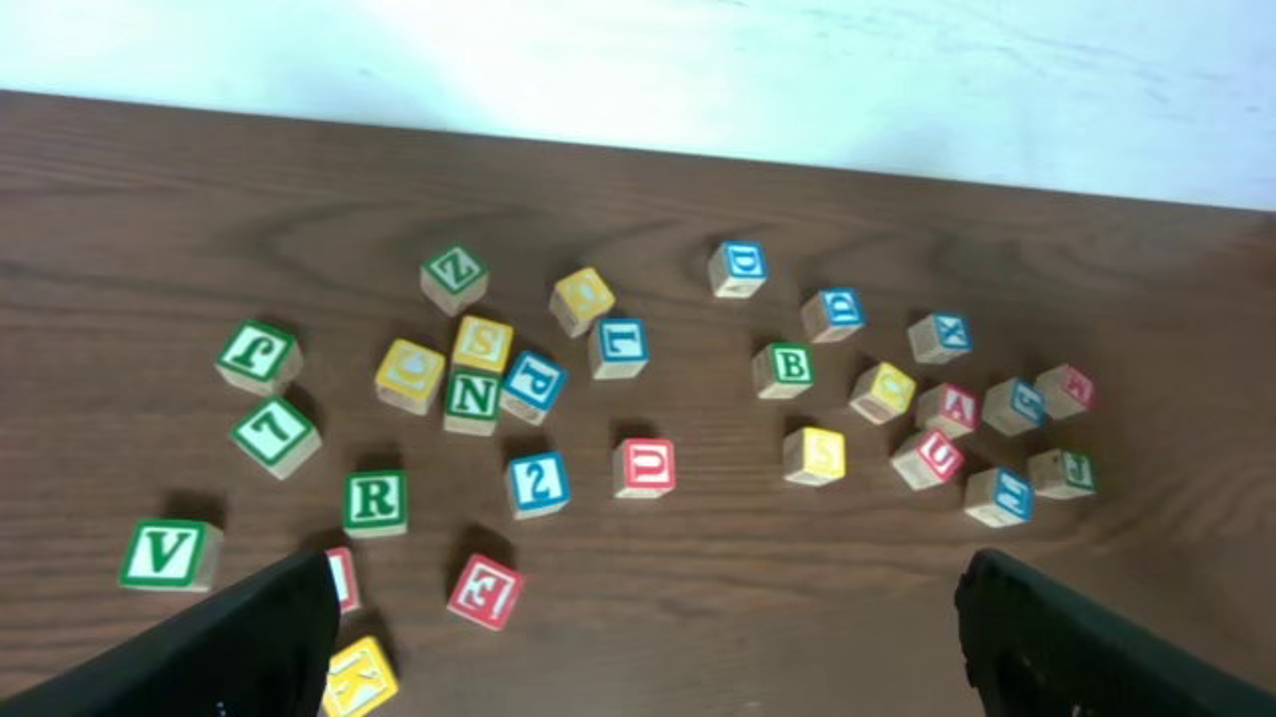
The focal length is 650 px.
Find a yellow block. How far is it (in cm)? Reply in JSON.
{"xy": [485, 337], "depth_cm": 38.8}
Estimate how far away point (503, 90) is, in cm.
44.9
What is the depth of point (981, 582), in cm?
8.7
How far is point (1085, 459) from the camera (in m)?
0.49
